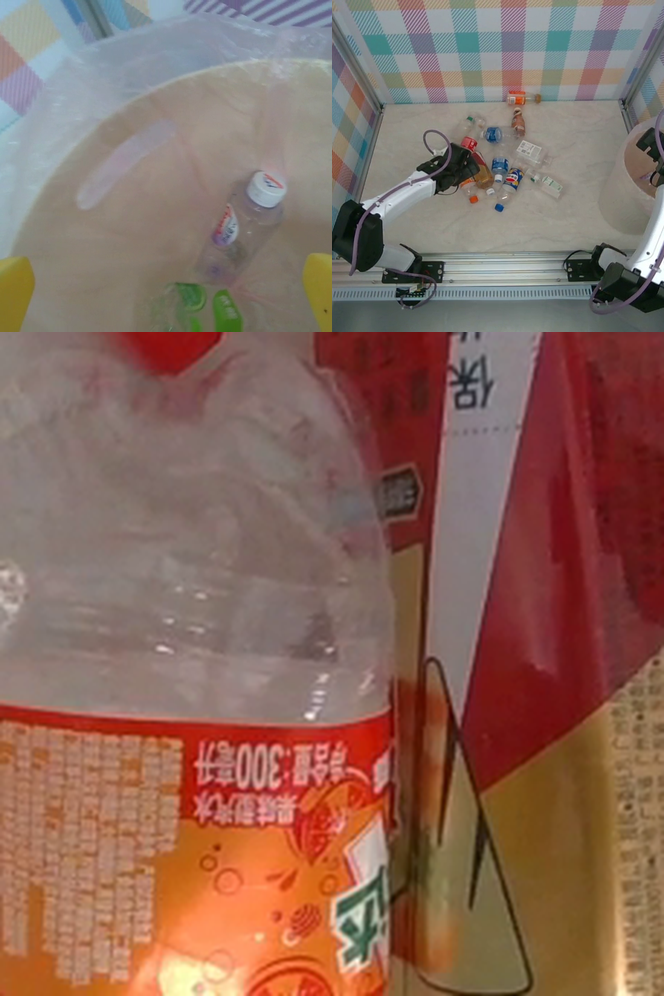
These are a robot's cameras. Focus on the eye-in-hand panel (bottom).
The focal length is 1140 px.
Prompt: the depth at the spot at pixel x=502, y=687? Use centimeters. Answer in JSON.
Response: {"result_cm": 15.1}

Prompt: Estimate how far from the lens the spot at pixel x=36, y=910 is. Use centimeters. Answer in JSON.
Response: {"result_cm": 14.3}

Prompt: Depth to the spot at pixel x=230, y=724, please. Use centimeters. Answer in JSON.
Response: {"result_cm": 13.8}

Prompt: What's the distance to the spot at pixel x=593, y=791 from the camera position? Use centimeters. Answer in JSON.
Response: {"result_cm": 15.0}

